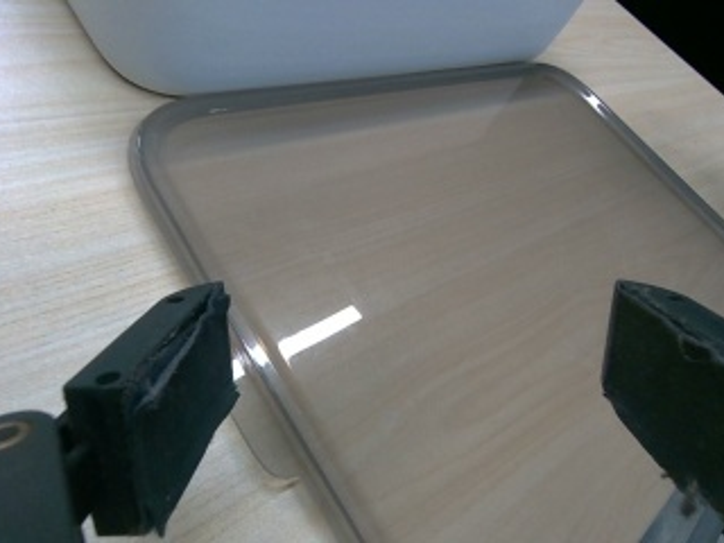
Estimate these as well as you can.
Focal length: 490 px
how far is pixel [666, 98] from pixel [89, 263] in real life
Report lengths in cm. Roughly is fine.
47 centimeters
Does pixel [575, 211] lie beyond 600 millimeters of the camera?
no
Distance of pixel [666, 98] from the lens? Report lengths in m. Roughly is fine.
0.42 meters
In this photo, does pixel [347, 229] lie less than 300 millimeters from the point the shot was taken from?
yes
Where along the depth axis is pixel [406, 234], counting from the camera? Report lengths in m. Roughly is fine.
0.21 meters
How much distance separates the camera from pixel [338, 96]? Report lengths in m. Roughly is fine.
0.24 meters
